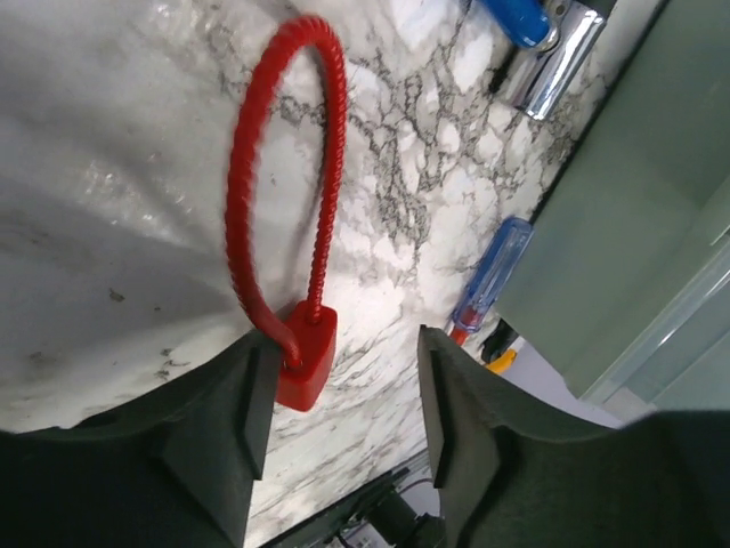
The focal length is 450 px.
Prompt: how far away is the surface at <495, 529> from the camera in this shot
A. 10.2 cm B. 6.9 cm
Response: B.

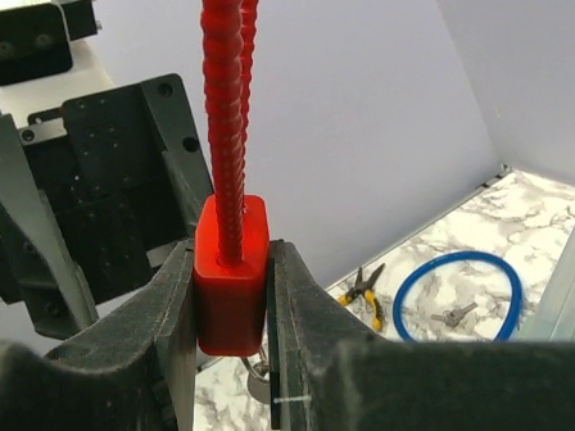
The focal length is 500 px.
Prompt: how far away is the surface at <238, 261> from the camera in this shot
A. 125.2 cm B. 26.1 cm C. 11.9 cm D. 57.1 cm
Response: C.

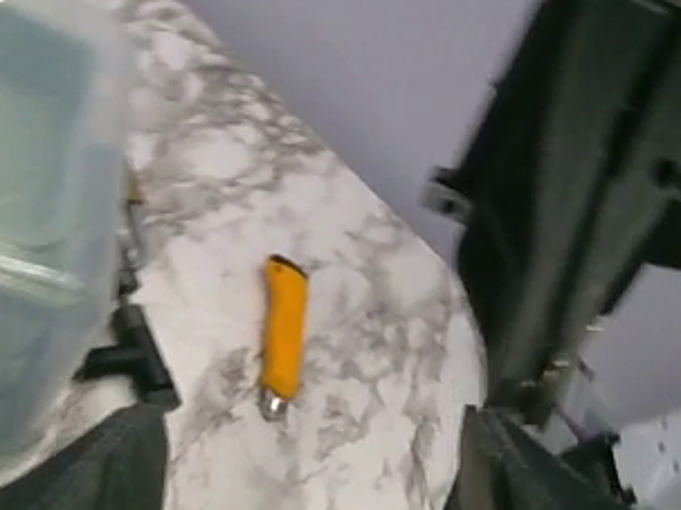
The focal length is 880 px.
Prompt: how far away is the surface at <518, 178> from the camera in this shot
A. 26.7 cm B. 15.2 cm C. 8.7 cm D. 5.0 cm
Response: A.

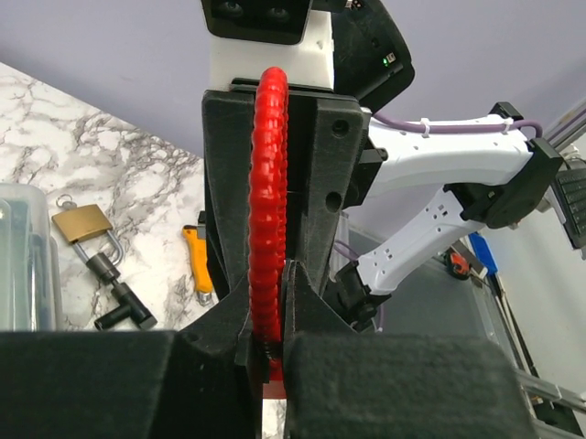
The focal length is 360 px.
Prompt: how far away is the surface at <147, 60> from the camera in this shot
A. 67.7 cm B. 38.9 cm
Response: A.

